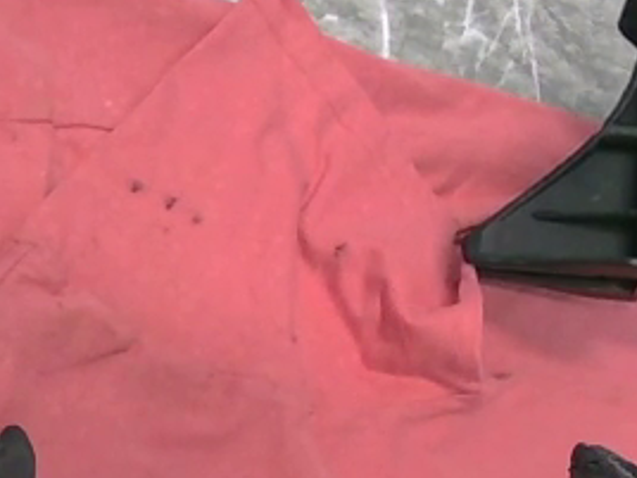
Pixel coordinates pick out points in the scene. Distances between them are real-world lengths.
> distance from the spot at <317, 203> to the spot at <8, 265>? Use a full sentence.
The real-world distance between the spot at <317, 203> and the spot at <8, 265> is approximately 142 mm.
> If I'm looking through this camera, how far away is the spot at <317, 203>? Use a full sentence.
The range from the camera to the spot at <317, 203> is 414 mm.
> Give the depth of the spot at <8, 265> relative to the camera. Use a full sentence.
The camera sees the spot at <8, 265> at a depth of 324 mm.
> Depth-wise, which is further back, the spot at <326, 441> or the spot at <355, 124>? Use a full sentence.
Of the spot at <326, 441> and the spot at <355, 124>, the more distant from the viewpoint is the spot at <355, 124>.
